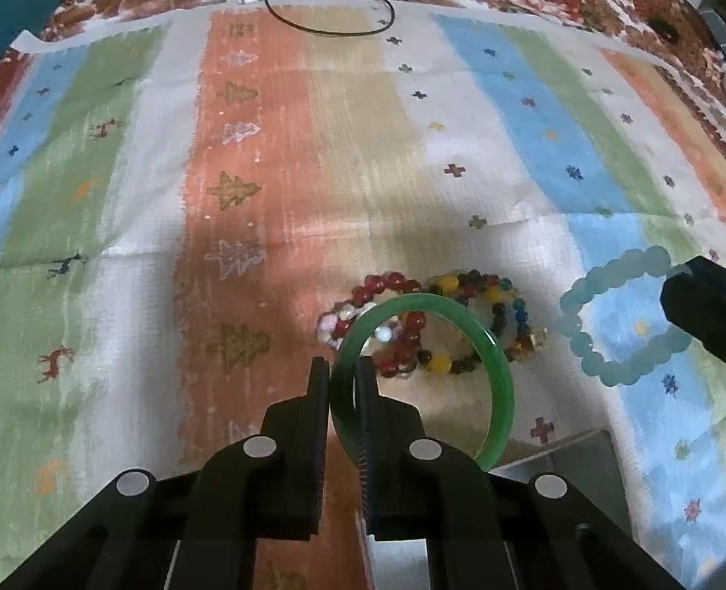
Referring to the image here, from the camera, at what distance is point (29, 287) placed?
242 mm

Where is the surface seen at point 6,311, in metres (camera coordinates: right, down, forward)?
(-0.280, 0.018, 0.229)

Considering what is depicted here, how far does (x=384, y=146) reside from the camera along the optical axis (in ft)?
1.143

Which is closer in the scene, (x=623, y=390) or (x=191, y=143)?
(x=623, y=390)

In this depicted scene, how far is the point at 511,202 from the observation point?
1.094 ft

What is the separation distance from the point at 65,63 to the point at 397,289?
1.758 ft

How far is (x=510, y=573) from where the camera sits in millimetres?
48

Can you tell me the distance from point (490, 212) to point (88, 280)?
1.061ft

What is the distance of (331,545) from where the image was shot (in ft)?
0.652

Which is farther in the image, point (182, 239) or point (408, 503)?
point (182, 239)

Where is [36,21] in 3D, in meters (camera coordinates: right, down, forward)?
(-0.529, -0.440, 0.383)

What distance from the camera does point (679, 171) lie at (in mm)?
422

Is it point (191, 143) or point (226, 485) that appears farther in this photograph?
point (191, 143)

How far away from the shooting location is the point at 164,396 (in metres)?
0.224

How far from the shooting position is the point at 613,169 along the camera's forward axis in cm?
38.6

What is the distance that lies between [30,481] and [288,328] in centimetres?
21.3

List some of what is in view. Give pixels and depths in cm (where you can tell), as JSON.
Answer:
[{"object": "striped cloth", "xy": [268, 167], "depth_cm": 32.0}, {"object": "green bangle", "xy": [493, 365]}]

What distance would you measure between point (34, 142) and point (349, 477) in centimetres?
44.7
